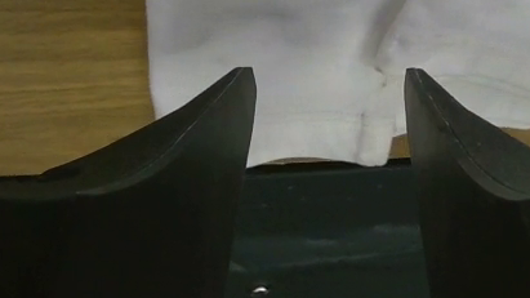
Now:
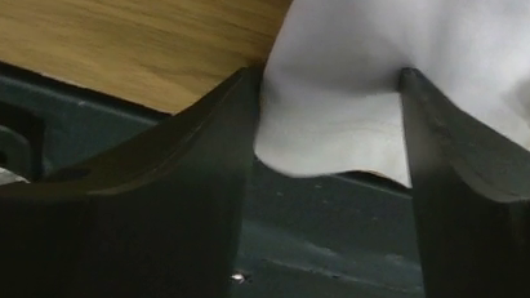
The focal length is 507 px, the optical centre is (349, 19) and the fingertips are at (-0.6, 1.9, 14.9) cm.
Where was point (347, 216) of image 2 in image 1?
[326, 204]
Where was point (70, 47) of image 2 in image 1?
[54, 145]
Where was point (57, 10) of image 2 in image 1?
[34, 121]
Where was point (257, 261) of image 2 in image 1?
[271, 270]
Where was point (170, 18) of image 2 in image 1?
[120, 96]
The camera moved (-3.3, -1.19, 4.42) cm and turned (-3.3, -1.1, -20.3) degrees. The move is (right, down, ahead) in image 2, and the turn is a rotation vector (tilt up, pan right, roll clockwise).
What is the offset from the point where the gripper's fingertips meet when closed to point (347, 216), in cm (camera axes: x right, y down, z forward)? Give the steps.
In image 1: (326, 204)
Lens distortion: small
With the camera's turn undone = (326, 204) rotated by (3.3, 1.1, 20.3) degrees = (279, 155)
Disparity in x = 279 - 347 = -68 px
Pixels from centre = 279 - 349 = -70 px
Depth = (focal length × move right - pixels from centre × move ahead) / disparity = (507 × (-3.3) - (-70) × 4.42) / (-68) = (-1673.1 - (-309.4)) / (-68) = -1363.7 / (-68) = 20.1 cm
Right of the camera = (x - centre x) × depth / focal length = (347 - 349) × 20.1 / 507 = -0.1 cm
Down from the camera = (y - centre y) × depth / focal length = (216 - 19) × 20.1 / 507 = 7.8 cm
From the fingertips = (right, down, depth) - fingertips = (-0.1, 7.8, 20.1) - (-0.6, 1.9, 14.9) = (0.5, 5.9, 5.2) cm
Would the fingertips close on that exact spot? no
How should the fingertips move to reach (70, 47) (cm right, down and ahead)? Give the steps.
In image 1: (54, 145)
Lens distortion: small
With the camera's turn undone = (54, 145) rotated by (3.3, 1.1, 20.3) degrees = (49, 8)
Disparity in y = 8 - 47 = -39 px
Pixels from centre = 8 - 19 = -11 px
Depth = (focal length × move down - pixels from centre × move ahead) / disparity = (507 × (-1.19) - (-11) × 4.42) / (-39) = (-603.33 - (-48.62)) / (-39) = -554.71 / (-39) = 14.2 cm
Right of the camera = (x - centre x) × depth / focal length = (70 - 349) × 14.2 / 507 = -7.8 cm
Down from the camera = (y - centre y) × depth / focal length = (47 - 19) × 14.2 / 507 = 0.8 cm
From the fingertips = (right, down, depth) - fingertips = (-7.8, 0.8, 14.2) - (-0.6, 1.9, 14.9) = (-7.2, -1.1, -0.7) cm
Would the fingertips close on that exact spot? no
